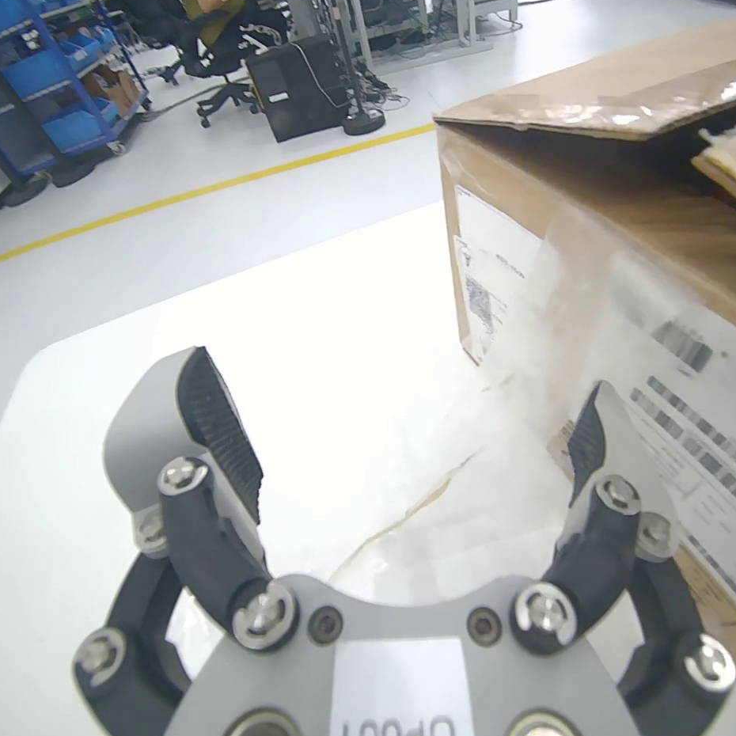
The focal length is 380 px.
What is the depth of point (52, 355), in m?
0.392
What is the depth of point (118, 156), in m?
2.728
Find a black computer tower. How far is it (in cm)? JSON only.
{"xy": [301, 85], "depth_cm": 211.6}
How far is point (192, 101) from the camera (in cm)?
322.9
